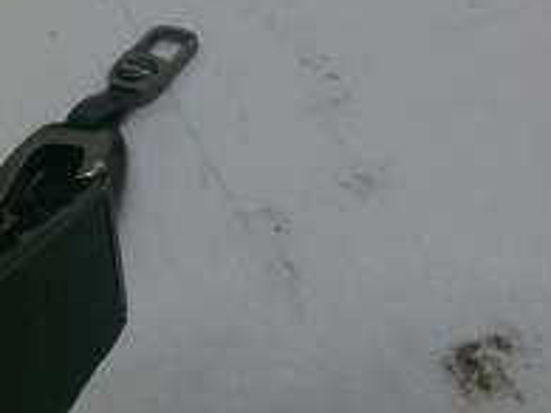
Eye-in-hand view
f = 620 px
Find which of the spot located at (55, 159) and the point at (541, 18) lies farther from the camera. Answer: the point at (541, 18)
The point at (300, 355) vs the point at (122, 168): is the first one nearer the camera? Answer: yes
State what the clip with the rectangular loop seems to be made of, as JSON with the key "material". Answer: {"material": "metal"}
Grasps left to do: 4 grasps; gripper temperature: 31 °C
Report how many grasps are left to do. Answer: 4 grasps
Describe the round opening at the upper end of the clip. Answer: The opening at the upper end of the clip is roughly rectangular, not round.
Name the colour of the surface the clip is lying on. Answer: White or light grey
